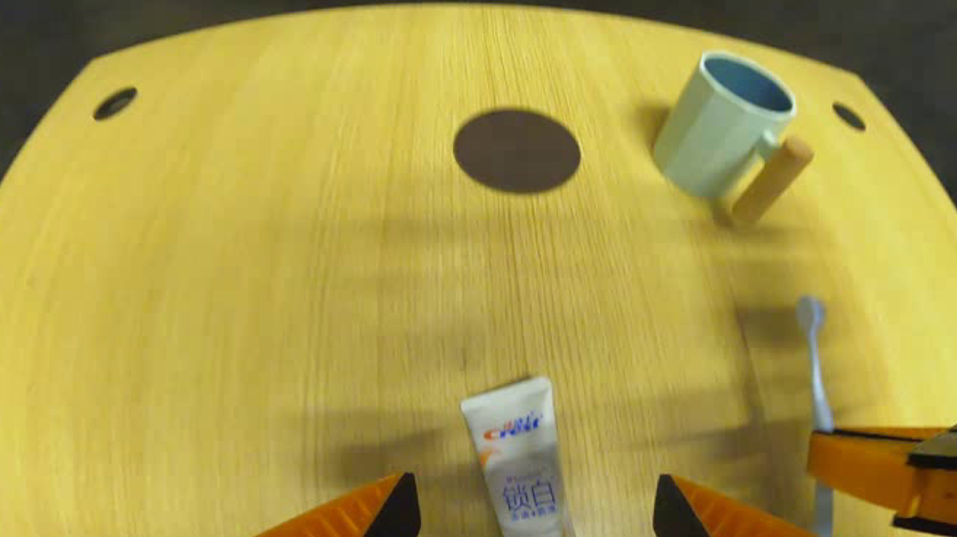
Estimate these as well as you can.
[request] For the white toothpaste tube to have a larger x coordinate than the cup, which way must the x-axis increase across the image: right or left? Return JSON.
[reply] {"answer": "left"}
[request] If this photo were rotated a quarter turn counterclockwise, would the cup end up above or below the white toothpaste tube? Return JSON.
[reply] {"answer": "above"}
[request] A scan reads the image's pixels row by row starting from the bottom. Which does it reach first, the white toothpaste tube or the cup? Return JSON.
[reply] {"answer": "the white toothpaste tube"}
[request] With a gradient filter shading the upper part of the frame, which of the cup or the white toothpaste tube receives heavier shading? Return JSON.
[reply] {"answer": "the cup"}
